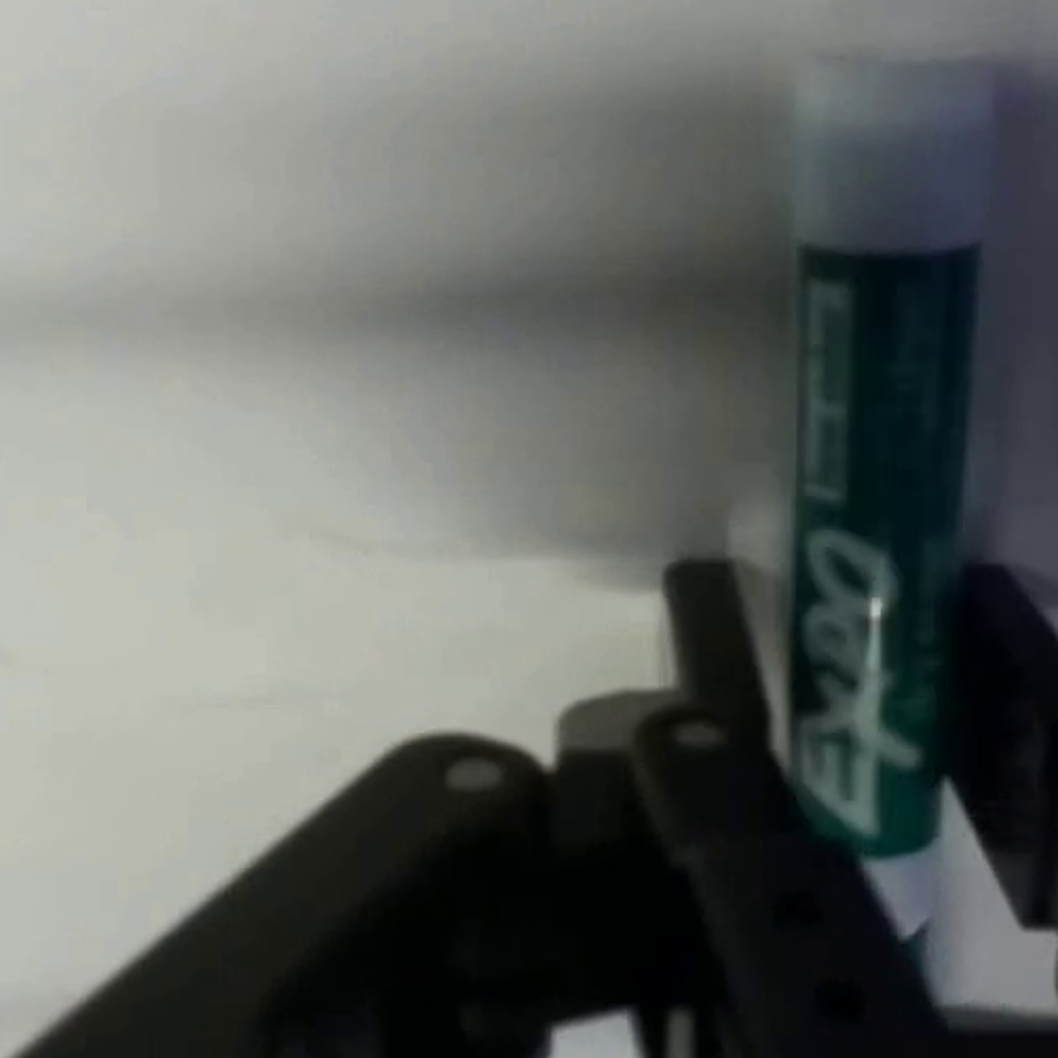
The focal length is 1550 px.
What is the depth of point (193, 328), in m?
0.166
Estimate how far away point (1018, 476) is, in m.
0.172
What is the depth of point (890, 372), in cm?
15.4
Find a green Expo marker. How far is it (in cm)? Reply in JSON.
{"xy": [888, 404], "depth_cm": 15.4}
